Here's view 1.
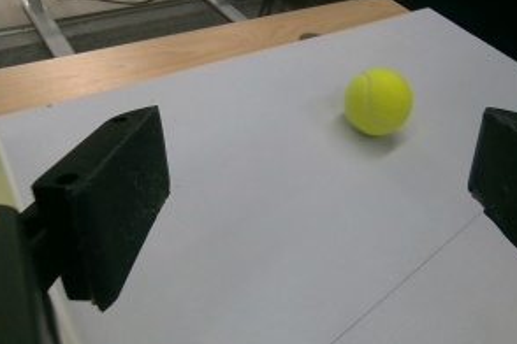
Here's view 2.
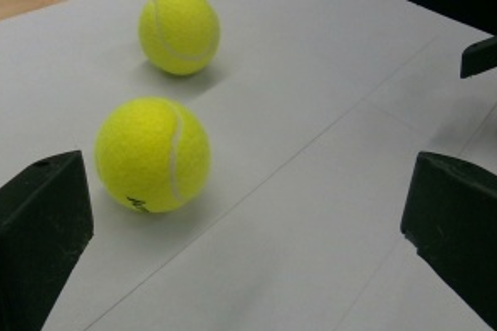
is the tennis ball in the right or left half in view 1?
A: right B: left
A: right
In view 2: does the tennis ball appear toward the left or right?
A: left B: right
A: left
